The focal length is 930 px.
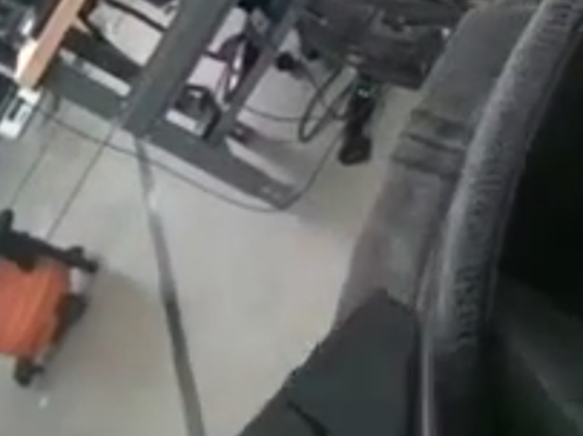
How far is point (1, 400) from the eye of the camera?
13.781ft

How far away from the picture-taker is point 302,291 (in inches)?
92.91

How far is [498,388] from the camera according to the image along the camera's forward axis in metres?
0.091

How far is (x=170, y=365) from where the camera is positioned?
2.849m

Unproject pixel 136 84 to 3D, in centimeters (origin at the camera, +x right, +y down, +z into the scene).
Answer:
(-42.7, -37.4, 259.6)

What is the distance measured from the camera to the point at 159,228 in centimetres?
351.2

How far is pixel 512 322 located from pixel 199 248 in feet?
9.901

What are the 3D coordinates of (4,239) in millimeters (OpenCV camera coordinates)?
(-1149, 79, 3838)

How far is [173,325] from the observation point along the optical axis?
9.766ft

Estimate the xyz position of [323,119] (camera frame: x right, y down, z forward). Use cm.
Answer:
(9.5, -29.0, 268.8)

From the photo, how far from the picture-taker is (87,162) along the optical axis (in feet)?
13.523

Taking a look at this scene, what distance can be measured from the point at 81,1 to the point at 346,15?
89.1 centimetres

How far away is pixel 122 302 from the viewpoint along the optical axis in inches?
137.92

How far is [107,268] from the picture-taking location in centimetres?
382.1
